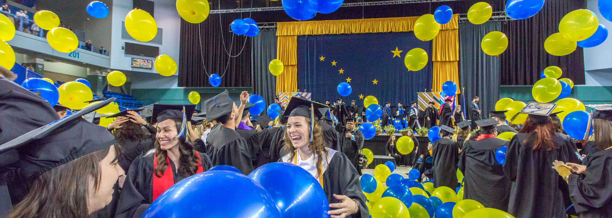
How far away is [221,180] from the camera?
85 centimetres

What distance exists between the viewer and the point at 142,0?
1462cm

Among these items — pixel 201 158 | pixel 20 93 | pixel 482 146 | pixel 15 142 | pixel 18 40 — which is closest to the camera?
pixel 15 142

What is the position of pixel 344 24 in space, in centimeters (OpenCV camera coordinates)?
(178, -393, 1376)

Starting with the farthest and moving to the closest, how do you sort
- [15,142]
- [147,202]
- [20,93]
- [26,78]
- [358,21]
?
[358,21], [26,78], [147,202], [20,93], [15,142]

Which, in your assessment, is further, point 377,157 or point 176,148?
point 377,157

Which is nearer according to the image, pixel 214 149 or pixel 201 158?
pixel 201 158

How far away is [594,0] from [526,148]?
42.6 ft

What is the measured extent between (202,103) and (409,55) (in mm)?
11530

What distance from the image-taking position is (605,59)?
11.2 m

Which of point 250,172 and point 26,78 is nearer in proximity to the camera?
point 250,172

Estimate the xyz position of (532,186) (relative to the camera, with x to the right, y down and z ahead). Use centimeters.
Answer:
(216, 74, 283)

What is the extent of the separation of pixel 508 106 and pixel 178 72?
47.3 ft

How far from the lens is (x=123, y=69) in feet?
46.8

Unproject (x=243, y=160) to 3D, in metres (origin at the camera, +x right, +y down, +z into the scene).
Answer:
(-0.55, 0.46, 2.60)

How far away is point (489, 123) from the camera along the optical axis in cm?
359

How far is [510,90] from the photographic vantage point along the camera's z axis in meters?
13.0

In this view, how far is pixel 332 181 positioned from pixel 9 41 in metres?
12.6

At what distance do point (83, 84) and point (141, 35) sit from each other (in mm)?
1232

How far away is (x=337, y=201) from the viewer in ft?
5.10

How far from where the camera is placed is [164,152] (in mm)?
1882

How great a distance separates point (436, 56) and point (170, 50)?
12810 millimetres

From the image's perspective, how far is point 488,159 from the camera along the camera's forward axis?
354 cm
